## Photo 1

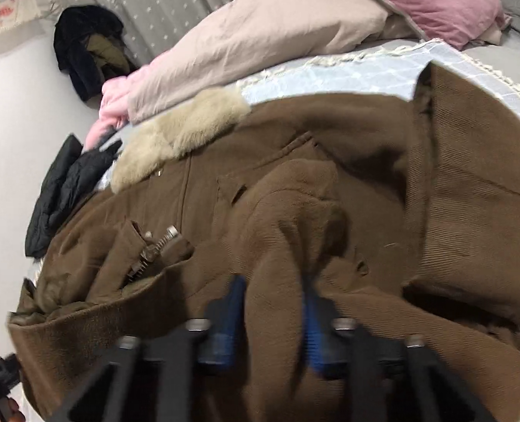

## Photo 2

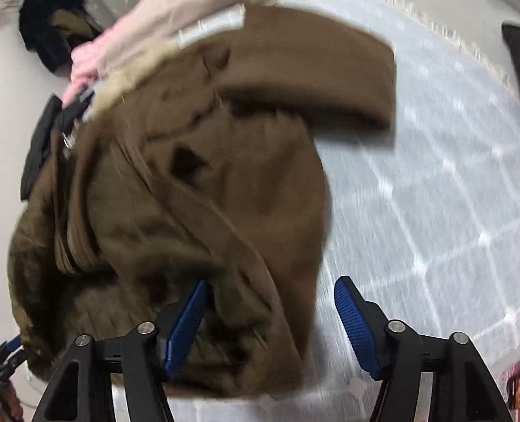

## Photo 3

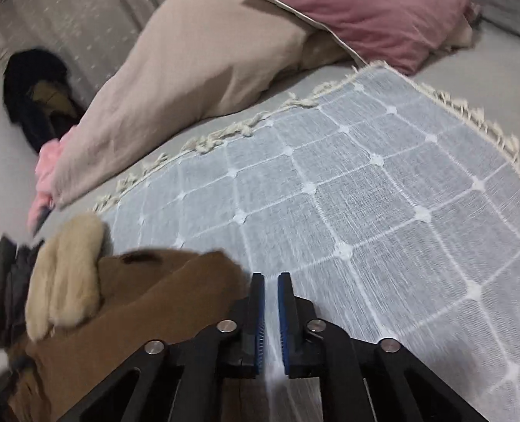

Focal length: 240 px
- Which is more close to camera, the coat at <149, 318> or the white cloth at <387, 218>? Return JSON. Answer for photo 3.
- {"result": "coat"}
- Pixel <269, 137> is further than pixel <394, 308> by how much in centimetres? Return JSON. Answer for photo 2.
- {"result_cm": 6.3}
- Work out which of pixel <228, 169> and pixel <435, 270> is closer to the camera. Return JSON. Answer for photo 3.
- {"result": "pixel <435, 270>"}
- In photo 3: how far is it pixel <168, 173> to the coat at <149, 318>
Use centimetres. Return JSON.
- {"result_cm": 23.1}
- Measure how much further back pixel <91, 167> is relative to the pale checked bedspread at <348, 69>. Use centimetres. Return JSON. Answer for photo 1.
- {"result_cm": 8.0}
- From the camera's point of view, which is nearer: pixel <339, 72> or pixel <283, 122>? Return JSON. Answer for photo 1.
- {"result": "pixel <283, 122>"}
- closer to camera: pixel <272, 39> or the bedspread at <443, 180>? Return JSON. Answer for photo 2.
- {"result": "bedspread at <443, 180>"}
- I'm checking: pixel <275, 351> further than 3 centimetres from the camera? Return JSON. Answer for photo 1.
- {"result": true}
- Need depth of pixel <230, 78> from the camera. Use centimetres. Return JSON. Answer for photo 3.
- {"result_cm": 34.7}
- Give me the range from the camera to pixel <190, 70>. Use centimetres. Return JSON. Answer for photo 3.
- {"result_cm": 35.0}
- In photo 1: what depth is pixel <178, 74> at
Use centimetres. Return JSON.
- {"result_cm": 55.9}
